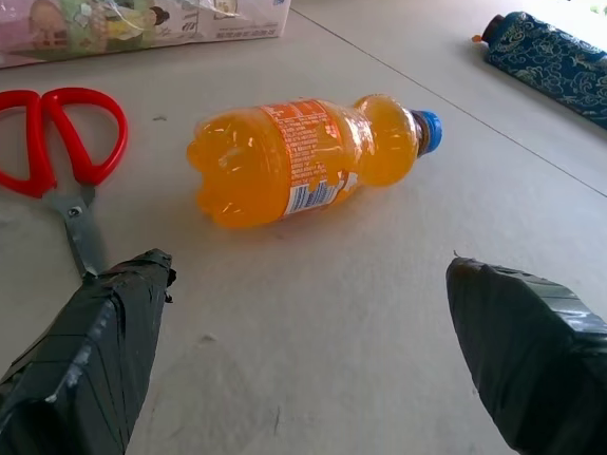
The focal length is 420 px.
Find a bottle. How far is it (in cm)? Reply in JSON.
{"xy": [277, 160], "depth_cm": 18.5}
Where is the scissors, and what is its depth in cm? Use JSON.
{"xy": [44, 107], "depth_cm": 24.8}
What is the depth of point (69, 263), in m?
0.194
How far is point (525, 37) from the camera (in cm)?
37.5
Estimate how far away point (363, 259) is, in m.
0.223
